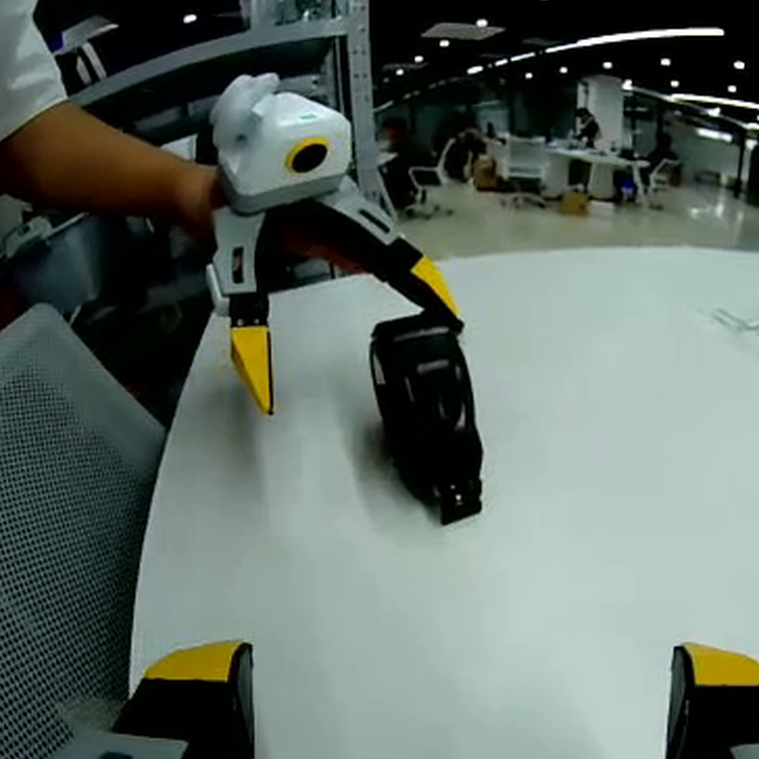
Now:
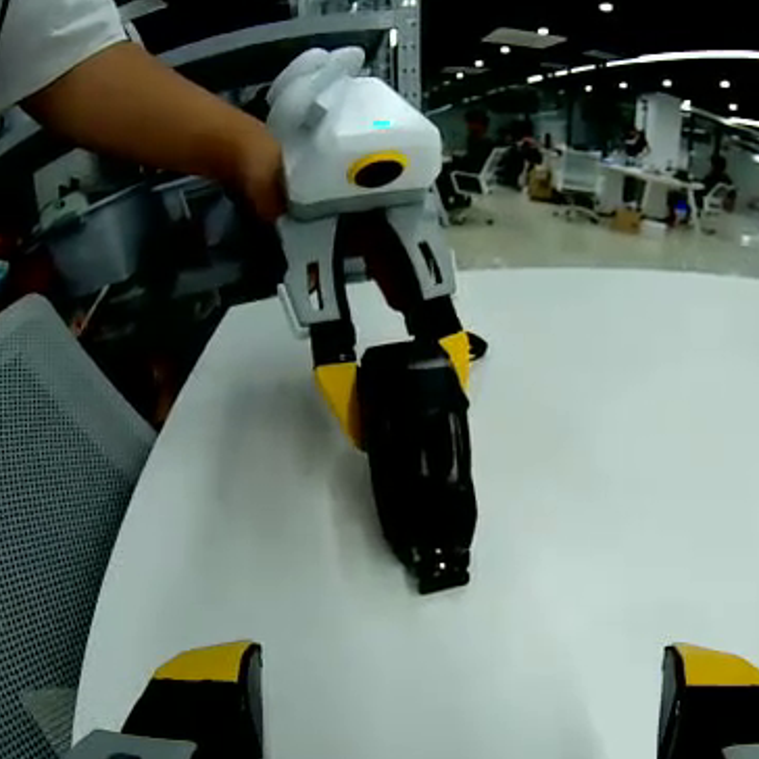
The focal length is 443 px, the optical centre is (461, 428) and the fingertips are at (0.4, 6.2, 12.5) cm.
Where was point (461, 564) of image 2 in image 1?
[475, 493]
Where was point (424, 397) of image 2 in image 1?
[436, 357]
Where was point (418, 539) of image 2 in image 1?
[436, 479]
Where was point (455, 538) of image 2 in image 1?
[467, 473]
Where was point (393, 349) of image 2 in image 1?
[401, 322]
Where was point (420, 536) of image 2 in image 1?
[437, 477]
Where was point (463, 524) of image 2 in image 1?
[473, 460]
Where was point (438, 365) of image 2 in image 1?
[442, 331]
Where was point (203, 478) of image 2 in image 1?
[223, 468]
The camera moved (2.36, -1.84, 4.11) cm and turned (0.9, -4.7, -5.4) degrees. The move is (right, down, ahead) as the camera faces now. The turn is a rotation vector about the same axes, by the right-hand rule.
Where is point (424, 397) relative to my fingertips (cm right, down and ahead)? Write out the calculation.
In image 1: (436, 357)
Lens distortion: small
With the camera's turn undone = (436, 357) rotated by (-0.9, 4.7, 5.4) degrees = (479, 364)
Disparity in x = 479 - 424 = 55 px
Pixels from centre = 479 - 461 = 18 px
Depth = (focal length · move right - pixels from centre · move ahead) / disparity = (443 · 2.36 - 18 · 4.11) / 55 = (1045.48 - 73.98) / 55 = 971.5 / 55 = 17.7 cm
Right of the camera = (x - centre x) · depth / focal length = (424 - 461) · 17.7 / 443 = -1.5 cm
Down from the camera = (y - centre y) · depth / focal length = (397 - 428) · 17.7 / 443 = -1.2 cm
From the fingertips = (right, down, depth) - fingertips = (-1.5, -1.2, 17.7) - (0.4, 6.2, 12.5) = (-1.9, -7.4, 5.2) cm
Between the fingers? no
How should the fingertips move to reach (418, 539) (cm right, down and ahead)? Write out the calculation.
In image 1: (436, 479)
Lens distortion: small
With the camera's turn undone = (436, 479) rotated by (-0.9, 4.7, 5.4) degrees = (467, 485)
Disparity in y = 485 - 539 = -54 px
Pixels from centre = 485 - 428 = 57 px
Depth = (focal length · move down - pixels from centre · move ahead) / disparity = (443 · (-1.84) - 57 · 4.11) / (-54) = (-815.12 - 234.27) / (-54) = -1049.39 / (-54) = 19.4 cm
Right of the camera ≈ -2.0 cm
Down from the camera ≈ 5.0 cm
From the fingertips = (right, down, depth) - fingertips = (-2.0, 5.0, 19.4) - (0.4, 6.2, 12.5) = (-2.4, -1.2, 6.9) cm
Between the fingers? no
